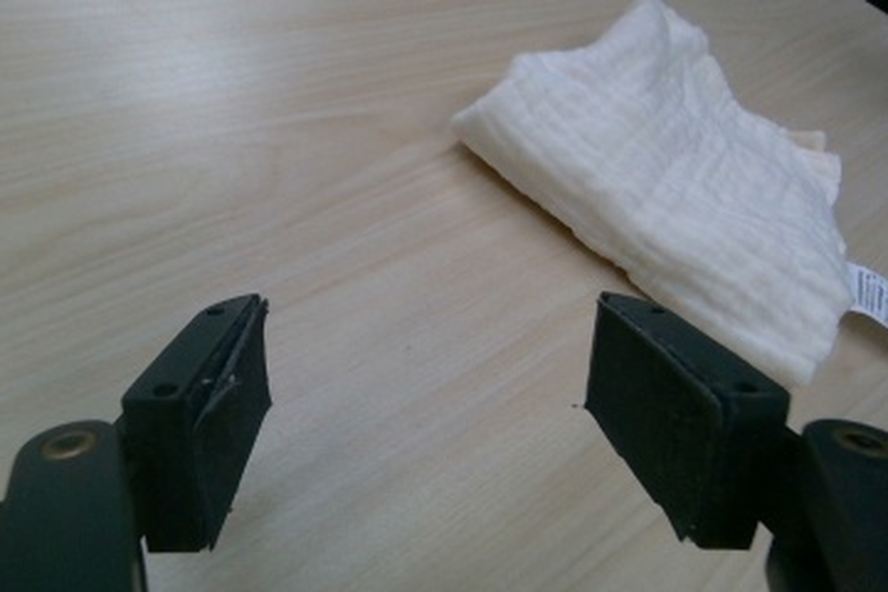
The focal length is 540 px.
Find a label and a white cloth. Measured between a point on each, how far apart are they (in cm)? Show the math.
Label: pixel (876, 292), depth ≈ 22.9 cm
White cloth: pixel (686, 188), depth ≈ 21.3 cm
Gap in the image plane ≈ 10.0 cm
Depth gap = 22.9 - 21.3 = 1.6 cm
Straight-line distance = √(gap in the image plane² + depth gap²) = √(10.0² + 1.6²) = 10.1 cm
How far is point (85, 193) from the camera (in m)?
0.174
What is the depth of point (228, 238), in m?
0.178
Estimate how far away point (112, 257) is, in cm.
16.4
